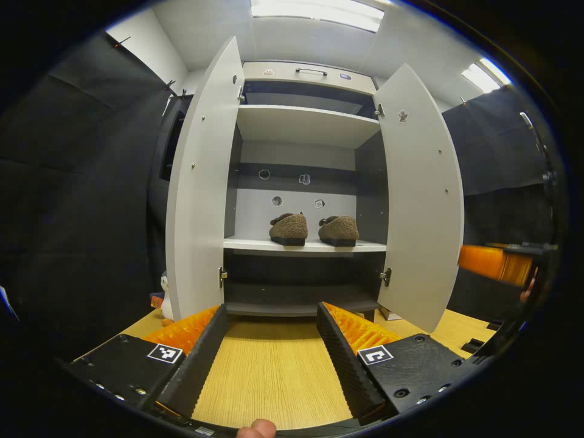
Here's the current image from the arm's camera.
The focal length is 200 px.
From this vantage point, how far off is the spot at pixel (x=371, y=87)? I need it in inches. 21.2 in
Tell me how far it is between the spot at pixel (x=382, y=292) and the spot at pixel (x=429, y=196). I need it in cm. 33.5 cm
